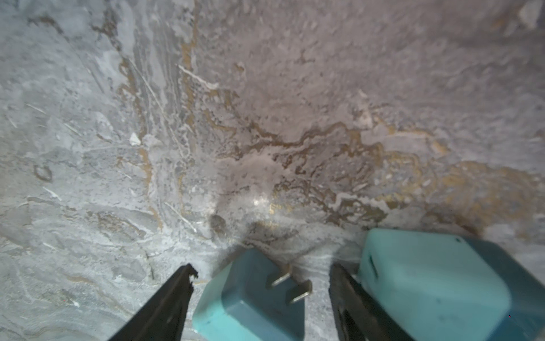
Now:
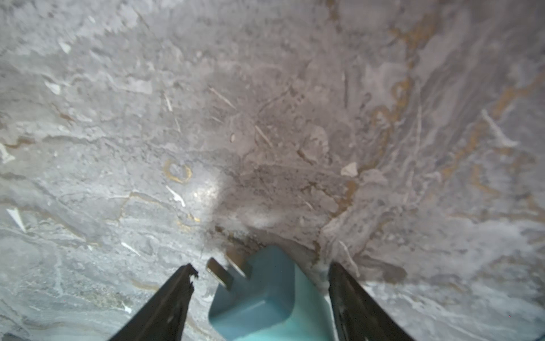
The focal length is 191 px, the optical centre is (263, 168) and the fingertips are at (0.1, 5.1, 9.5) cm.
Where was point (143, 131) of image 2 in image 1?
[10, 148]
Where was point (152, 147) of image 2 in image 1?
[20, 159]
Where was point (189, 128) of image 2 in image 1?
[31, 137]
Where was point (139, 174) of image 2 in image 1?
[24, 182]
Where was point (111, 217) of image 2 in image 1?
[27, 222]
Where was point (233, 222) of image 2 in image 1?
[94, 205]
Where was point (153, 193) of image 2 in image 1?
[39, 194]
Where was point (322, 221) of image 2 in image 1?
[144, 188]
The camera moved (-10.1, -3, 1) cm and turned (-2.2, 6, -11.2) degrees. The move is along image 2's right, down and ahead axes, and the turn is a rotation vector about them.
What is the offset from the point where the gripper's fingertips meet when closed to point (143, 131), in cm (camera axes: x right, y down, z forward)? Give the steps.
In image 1: (10, 148)
Lens distortion: small
Without the rotation = (10, 148) rotated by (2.2, -6, 11.2) degrees = (-46, 77)
Shift in x = -46 − 143 = -189 px
Pixels from centre = -46 − 263 = -309 px
Depth = (focal length × move right − pixels from centre × move ahead) ÷ shift = (191 × (-10.1) − (-309) × 1) ÷ (-189) = (-1929.1 − (-309)) ÷ (-189) = -1620.1 ÷ (-189) = 8.6 cm
Right of the camera ≈ -5.4 cm
Down from the camera ≈ -1.5 cm
Offset = (right, down, depth) − fingertips = (-5.4, -1.5, 8.6) − (0.1, 5.1, 9.5) = (-5.5, -6.6, -0.9) cm
Between the fingers? no
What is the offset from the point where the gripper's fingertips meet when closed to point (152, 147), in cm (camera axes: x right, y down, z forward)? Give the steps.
In image 1: (20, 159)
Lens distortion: small
Without the rotation = (20, 159) rotated by (2.2, -6, 11.2) degrees = (-34, 92)
Shift in x = -34 − 152 = -186 px
Pixels from centre = -34 − 263 = -297 px
Depth = (focal length × move right − pixels from centre × move ahead) ÷ shift = (191 × (-10.1) − (-297) × 1) ÷ (-186) = (-1929.1 − (-297)) ÷ (-186) = -1632.1 ÷ (-186) = 8.8 cm
Right of the camera = (x − centre x) × depth ÷ focal length = (152 − 263) × 8.8 ÷ 191 = -5.1 cm
Down from the camera = (y − centre y) × depth ÷ focal length = (147 − 168) × 8.8 ÷ 191 = -1.0 cm
Offset = (right, down, depth) − fingertips = (-5.1, -1.0, 8.8) − (0.1, 5.1, 9.5) = (-5.2, -6.1, -0.7) cm
Between the fingers? no
